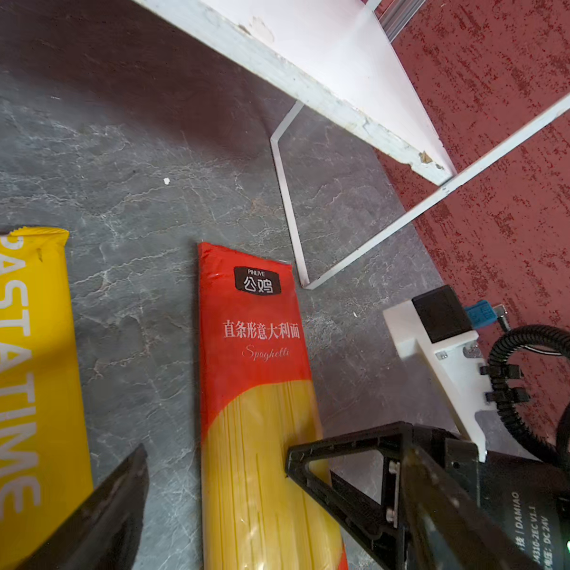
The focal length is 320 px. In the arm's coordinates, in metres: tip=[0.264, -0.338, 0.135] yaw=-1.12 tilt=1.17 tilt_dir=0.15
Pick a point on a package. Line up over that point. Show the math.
Package: pixel (267, 529)
Going straight down, the gripper lands at: (146, 490)
Error right in the image ~ 0.066 m
Error up in the image ~ -0.017 m
Image right, in the arm's axes = (cos(yaw), sin(yaw)) = (cos(-1.12), sin(-1.12)) = (0.436, -0.900)
Image up, in the arm's axes = (-sin(yaw), cos(yaw)) = (0.900, 0.436)
Move = error right * image right + error up * image up = 0.066 * (0.436, -0.900) + (-0.017) * (0.900, 0.436) = (0.013, -0.067) m
New position = tip + move = (0.264, -0.338) + (0.013, -0.067) = (0.277, -0.405) m
Length of the move = sqrt(0.013**2 + (-0.067)**2) = 0.068 m
Lined up already (within 0.02 m)? 0.068 >= 0.02, so no
